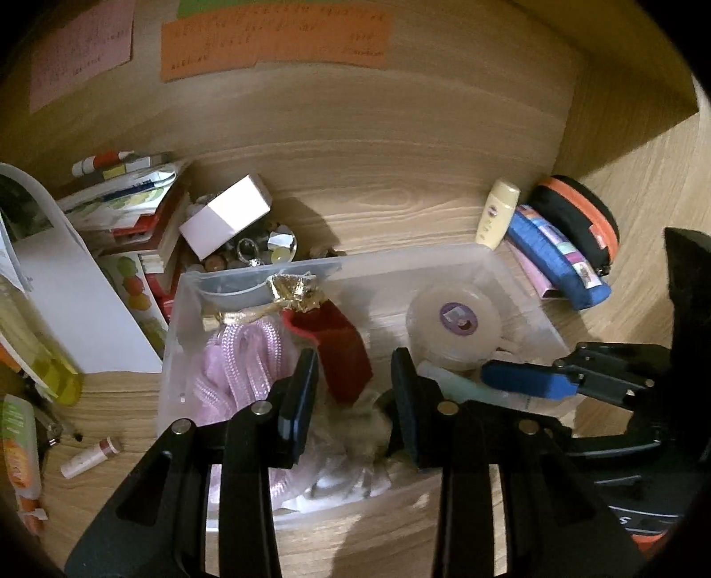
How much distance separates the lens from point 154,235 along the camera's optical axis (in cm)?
13.9

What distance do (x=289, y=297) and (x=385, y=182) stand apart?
0.201 m

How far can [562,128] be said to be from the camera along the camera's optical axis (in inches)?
10.93

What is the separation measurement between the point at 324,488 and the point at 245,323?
0.315 ft

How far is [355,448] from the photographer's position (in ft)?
0.389

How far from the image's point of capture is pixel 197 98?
0.165 m

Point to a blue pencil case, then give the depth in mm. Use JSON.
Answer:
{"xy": [556, 258], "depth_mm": 263}

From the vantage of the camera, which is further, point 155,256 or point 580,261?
point 580,261

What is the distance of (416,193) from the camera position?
310mm

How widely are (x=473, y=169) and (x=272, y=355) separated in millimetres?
319

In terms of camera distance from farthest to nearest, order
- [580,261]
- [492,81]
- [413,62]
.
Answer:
[580,261] > [492,81] > [413,62]

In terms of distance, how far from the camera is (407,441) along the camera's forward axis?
0.245 ft

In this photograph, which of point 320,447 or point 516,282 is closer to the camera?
point 320,447

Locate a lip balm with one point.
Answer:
(91,458)

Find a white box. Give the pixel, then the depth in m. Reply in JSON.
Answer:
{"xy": [227, 216], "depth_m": 0.185}

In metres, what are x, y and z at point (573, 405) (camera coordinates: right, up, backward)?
(0.138, -0.075, -0.120)

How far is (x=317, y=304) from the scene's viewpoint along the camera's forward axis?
172 millimetres

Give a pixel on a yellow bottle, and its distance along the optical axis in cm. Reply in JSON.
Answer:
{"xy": [498, 214], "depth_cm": 30.8}

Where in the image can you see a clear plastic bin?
(525, 285)

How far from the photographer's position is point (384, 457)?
0.117 metres

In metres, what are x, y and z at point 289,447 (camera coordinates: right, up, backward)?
(-0.019, -0.046, -0.068)

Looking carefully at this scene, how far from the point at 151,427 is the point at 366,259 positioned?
0.220 metres

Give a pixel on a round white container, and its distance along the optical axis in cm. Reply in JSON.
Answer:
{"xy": [453, 318], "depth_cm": 17.5}
